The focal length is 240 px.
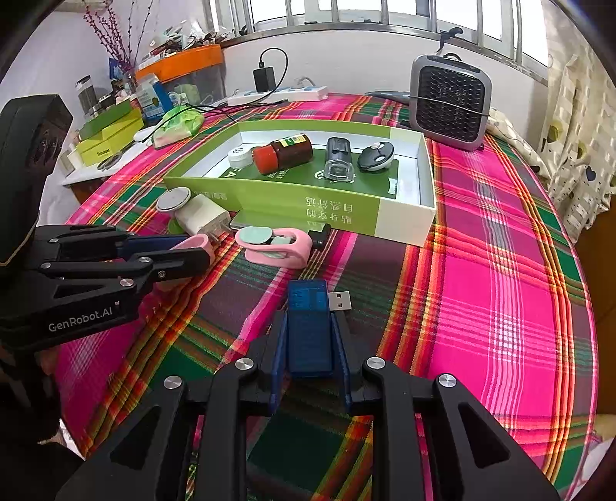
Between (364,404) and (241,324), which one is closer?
(364,404)

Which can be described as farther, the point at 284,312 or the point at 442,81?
the point at 442,81

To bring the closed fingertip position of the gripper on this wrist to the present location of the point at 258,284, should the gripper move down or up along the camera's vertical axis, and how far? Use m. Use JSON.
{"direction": "up", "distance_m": 0.020}

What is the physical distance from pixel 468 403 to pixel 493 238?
0.535 ft

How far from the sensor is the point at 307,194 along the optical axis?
0.515 ft

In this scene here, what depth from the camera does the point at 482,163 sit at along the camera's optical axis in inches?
9.51

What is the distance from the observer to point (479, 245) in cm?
15.3

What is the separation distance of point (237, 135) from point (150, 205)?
15.1 cm

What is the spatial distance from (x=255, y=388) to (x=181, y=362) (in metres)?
0.078

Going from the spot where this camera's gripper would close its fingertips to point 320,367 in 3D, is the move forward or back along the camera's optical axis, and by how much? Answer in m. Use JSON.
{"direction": "back", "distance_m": 0.026}

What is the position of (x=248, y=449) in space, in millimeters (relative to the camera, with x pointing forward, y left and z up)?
(87, 29, -94)

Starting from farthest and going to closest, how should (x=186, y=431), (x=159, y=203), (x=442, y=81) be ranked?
(x=442, y=81), (x=159, y=203), (x=186, y=431)

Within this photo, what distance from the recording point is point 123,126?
43.5cm

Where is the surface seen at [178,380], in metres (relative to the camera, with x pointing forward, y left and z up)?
(0.065, 0.043, -0.041)

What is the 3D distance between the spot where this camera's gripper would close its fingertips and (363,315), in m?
0.032

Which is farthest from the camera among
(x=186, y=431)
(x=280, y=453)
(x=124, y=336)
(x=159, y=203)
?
(x=159, y=203)

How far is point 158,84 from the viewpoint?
1.510ft

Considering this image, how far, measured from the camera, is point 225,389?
64mm

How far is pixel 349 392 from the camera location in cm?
6.9

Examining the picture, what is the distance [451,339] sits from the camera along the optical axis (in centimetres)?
11.3

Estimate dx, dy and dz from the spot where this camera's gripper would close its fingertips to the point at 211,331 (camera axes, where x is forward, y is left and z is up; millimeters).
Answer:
(2, 58, -7)

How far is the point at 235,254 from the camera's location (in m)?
0.169

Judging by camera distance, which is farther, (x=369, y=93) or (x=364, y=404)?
(x=369, y=93)

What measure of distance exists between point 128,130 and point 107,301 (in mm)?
694

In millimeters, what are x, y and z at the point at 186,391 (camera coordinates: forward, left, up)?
(63, 40, -44)

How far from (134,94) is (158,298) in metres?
0.835

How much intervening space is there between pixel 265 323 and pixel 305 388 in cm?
4.4
